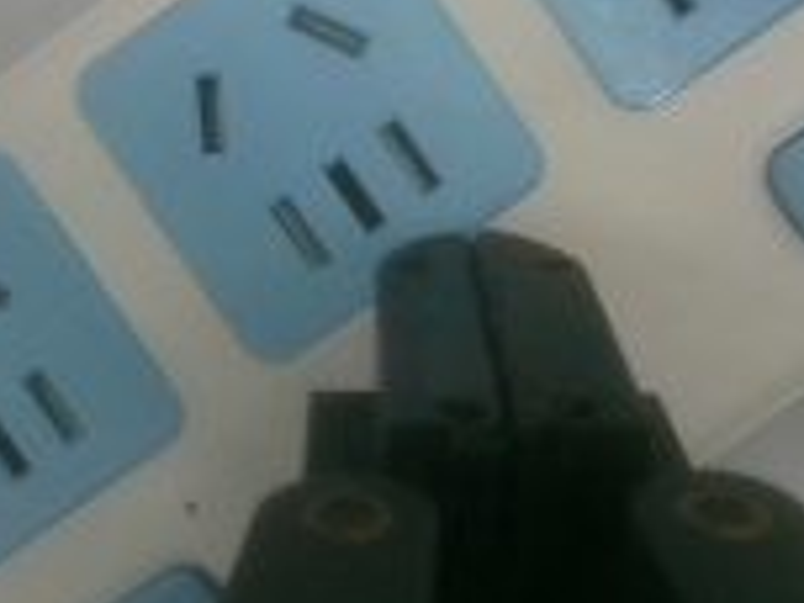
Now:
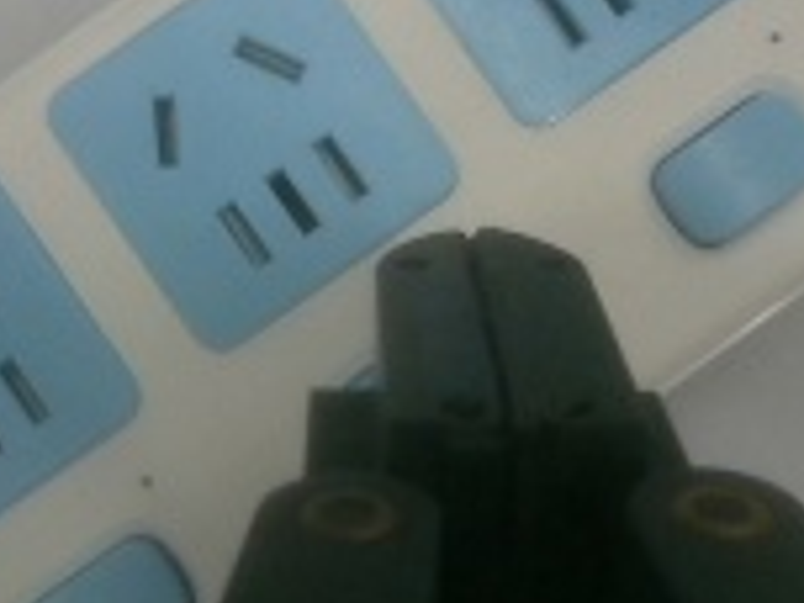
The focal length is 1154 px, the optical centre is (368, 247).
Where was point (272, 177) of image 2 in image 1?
[331, 166]
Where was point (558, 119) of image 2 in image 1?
[660, 100]
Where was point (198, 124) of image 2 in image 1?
[246, 106]
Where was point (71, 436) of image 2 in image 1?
[107, 456]
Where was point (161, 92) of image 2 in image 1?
[204, 69]
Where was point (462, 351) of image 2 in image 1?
on the gripper
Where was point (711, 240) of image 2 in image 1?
out of view
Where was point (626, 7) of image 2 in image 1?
out of view
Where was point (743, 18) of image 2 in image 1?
out of view
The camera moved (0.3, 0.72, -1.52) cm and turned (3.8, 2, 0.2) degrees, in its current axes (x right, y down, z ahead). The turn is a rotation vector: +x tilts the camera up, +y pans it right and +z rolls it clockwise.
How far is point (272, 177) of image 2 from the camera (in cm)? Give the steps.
In image 1: (331, 166)
Lens distortion: small
With the camera's turn undone = (331, 166) rotated by (-3.8, -2, -0.2) degrees = (291, 243)
Disparity in y = 243 − 177 = 66 px
Pixels from centre = 243 − 247 = -4 px
Depth = (focal length × move down − pixels from centre × move ahead) ÷ disparity = (1154 × 0.72 − (-4) × (-1.52)) ÷ 66 = (830.88 − 6.08) ÷ 66 = 824.8 ÷ 66 = 12.5 cm
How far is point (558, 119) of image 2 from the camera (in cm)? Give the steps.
In image 1: (660, 100)
Lens distortion: small
With the camera's turn undone = (660, 100) rotated by (-3.8, -2, -0.2) degrees = (615, 177)
Disparity in y = 177 − 119 = 58 px
Pixels from centre = 177 − 247 = -70 px
Depth = (focal length × move down − pixels from centre × move ahead) ÷ disparity = (1154 × 0.72 − (-70) × (-1.52)) ÷ 58 = (830.88 − 106.4) ÷ 58 = 724.48 ÷ 58 = 12.5 cm
